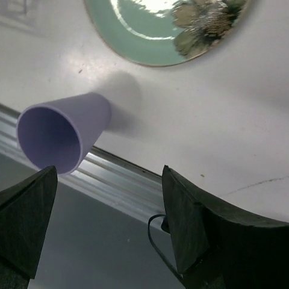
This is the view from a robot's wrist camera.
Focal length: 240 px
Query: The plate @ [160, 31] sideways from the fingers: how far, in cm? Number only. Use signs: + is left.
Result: -6
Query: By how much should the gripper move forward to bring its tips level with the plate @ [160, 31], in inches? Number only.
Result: 8
